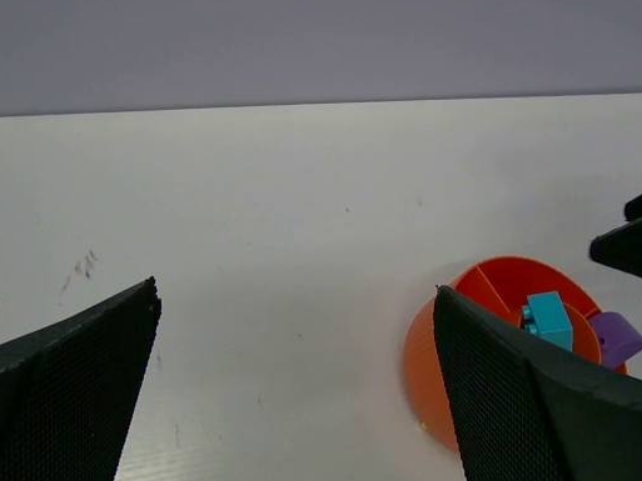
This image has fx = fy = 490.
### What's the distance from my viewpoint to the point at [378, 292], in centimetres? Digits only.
45.1

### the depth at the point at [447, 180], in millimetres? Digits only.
538

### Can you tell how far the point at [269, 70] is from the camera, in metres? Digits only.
0.499

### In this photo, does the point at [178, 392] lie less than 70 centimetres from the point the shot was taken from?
Yes

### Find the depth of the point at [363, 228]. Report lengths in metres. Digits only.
0.484

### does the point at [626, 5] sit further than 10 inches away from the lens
Yes

